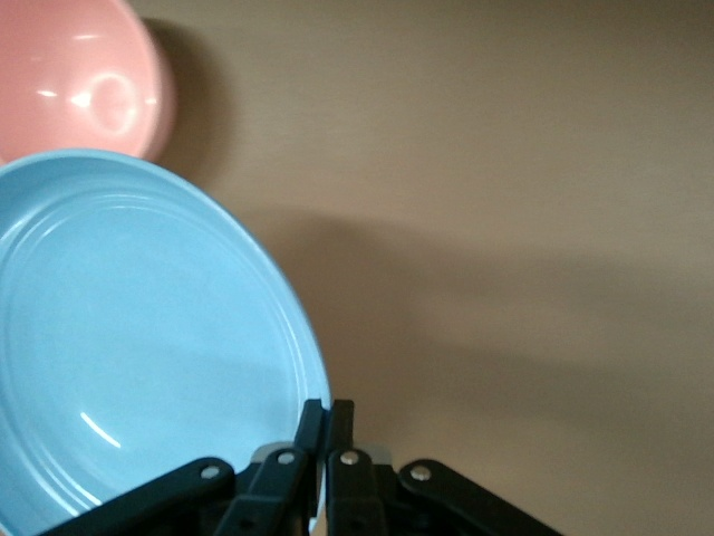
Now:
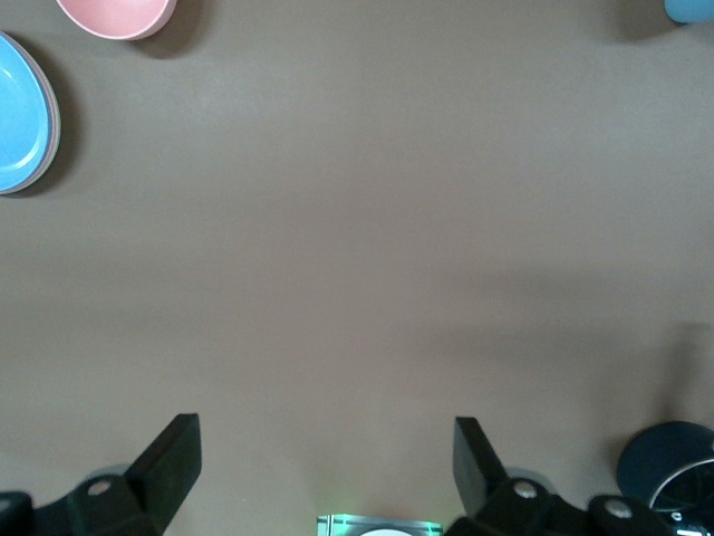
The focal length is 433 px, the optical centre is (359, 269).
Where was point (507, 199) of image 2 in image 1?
[677, 492]
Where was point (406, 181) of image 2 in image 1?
[508, 440]
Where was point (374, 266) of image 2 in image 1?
out of view
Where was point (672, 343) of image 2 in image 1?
out of view
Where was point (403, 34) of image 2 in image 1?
[537, 216]
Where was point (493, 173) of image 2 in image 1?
[659, 450]
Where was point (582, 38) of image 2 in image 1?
out of view
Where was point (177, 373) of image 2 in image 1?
out of view
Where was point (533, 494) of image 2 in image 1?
on the gripper
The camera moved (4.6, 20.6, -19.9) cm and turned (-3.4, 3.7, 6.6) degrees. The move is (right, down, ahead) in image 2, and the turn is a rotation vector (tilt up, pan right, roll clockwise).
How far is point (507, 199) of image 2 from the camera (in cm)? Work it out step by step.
Match in image 1: (677, 492)
Lens distortion: small
With the camera's turn undone = (677, 492) rotated by (3.4, -3.7, -6.6) degrees = (649, 418)
Shift in y = 418 - 199 = 219 px
Pixels from centre = 418 - 269 = 149 px
Depth = (focal length * move down - pixels from centre * move ahead) / shift = (433 * 20.6 - 149 * (-19.9)) / 219 = (8919.8 - (-2965.1)) / 219 = 11884.9 / 219 = 54.3 cm
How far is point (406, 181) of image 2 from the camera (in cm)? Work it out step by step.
Match in image 1: (508, 440)
Lens distortion: small
With the camera's turn undone = (508, 440) rotated by (3.4, -3.7, -6.6) degrees = (491, 392)
Shift in y = 392 - 181 = 211 px
Pixels from centre = 392 - 269 = 123 px
Depth = (focal length * move down - pixels from centre * move ahead) / shift = (433 * 20.6 - 123 * (-19.9)) / 211 = (8919.8 - (-2447.7)) / 211 = 11367.5 / 211 = 53.9 cm
